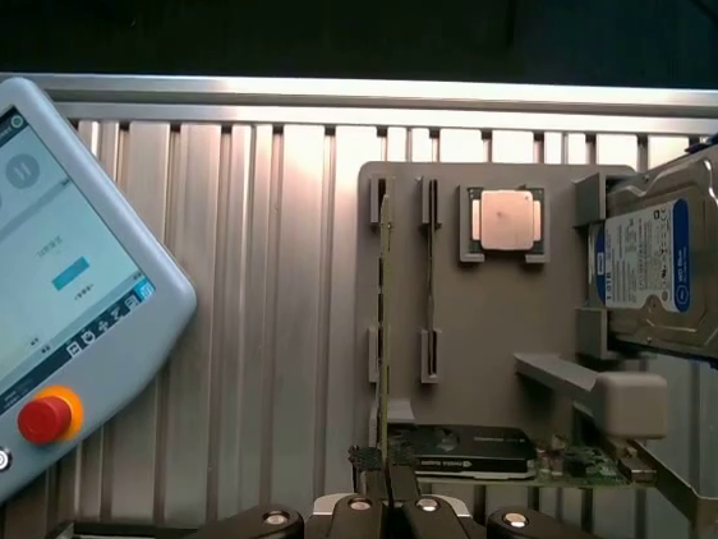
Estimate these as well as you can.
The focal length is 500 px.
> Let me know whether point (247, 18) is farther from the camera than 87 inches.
nope
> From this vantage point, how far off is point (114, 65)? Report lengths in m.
1.254 meters
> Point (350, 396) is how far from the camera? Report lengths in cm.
37.2 centimeters
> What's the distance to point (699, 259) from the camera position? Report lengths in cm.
24.3 centimeters
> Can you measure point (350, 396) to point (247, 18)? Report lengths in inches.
46.8 inches
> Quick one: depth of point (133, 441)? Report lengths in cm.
37.4 centimeters
